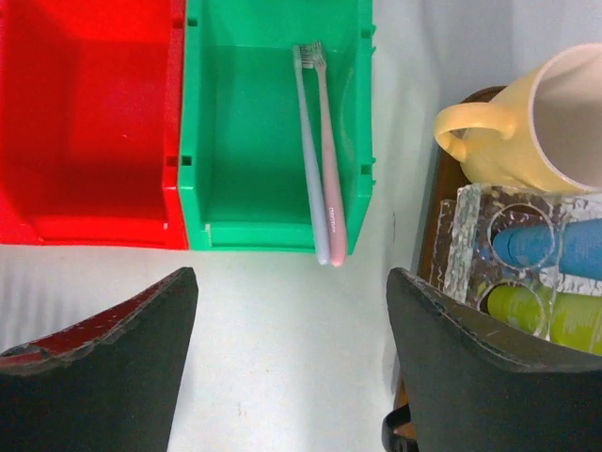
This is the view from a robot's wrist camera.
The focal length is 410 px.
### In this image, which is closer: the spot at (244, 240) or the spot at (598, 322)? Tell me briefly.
The closer one is the spot at (598, 322).

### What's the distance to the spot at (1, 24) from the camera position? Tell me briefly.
Roughly 9.6 inches from the viewpoint.

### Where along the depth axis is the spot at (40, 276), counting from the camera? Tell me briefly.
12.5 inches or so.

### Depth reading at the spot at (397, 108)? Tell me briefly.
13.5 inches or so.

